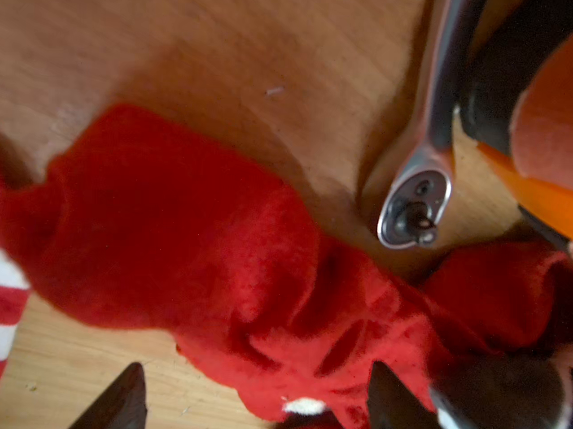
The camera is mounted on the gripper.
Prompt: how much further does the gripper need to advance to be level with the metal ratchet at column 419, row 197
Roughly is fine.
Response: 1in forward.

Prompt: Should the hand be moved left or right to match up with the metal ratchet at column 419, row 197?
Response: Easy: right.

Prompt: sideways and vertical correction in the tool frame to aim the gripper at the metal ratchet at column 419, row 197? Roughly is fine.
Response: Go 2in right and 2in up.

